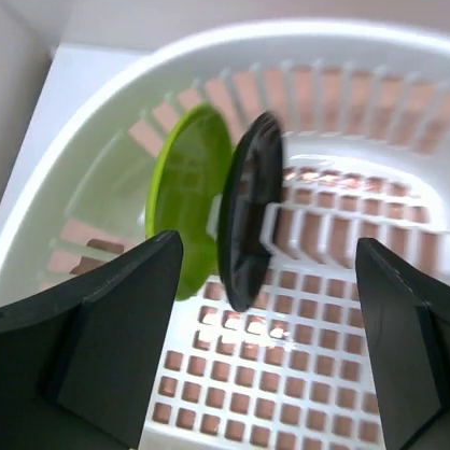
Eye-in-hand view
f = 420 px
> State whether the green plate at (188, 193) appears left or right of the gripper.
Left, no doubt.
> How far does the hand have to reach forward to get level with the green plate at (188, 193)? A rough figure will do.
Looks like 12 centimetres.
